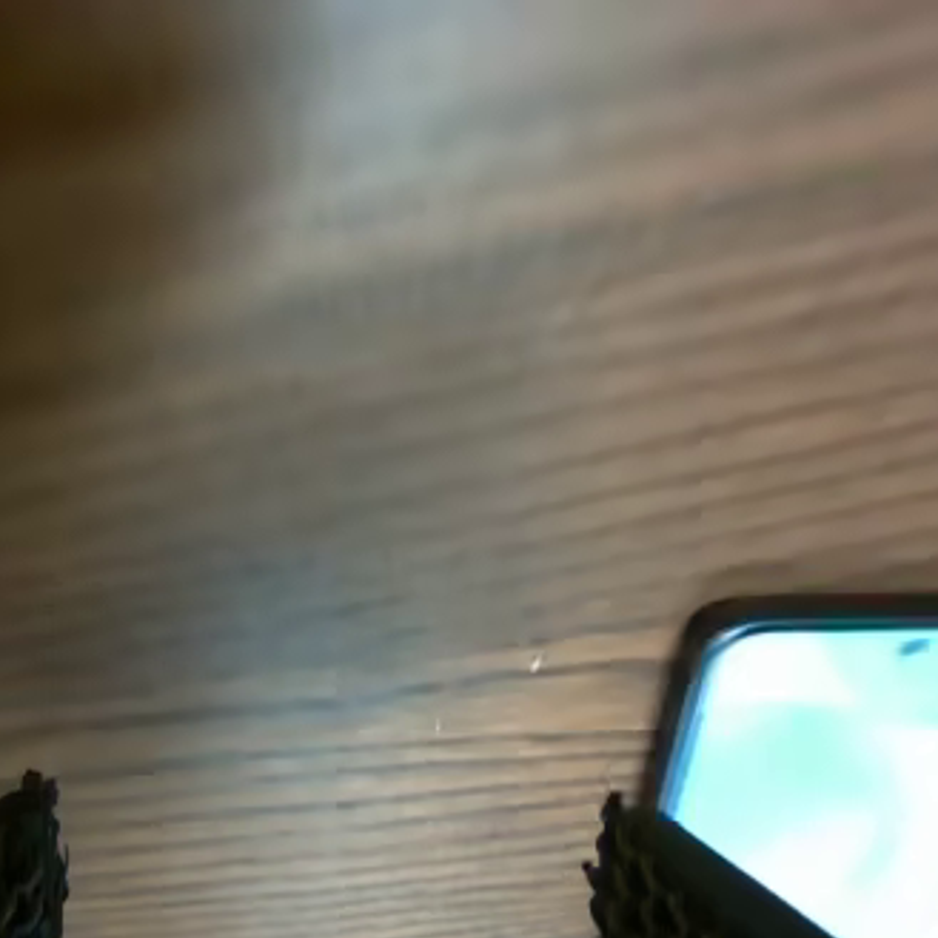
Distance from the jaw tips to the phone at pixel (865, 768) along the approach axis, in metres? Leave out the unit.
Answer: 0.059
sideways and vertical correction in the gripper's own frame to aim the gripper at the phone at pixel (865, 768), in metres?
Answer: right 0.096, then down 0.043
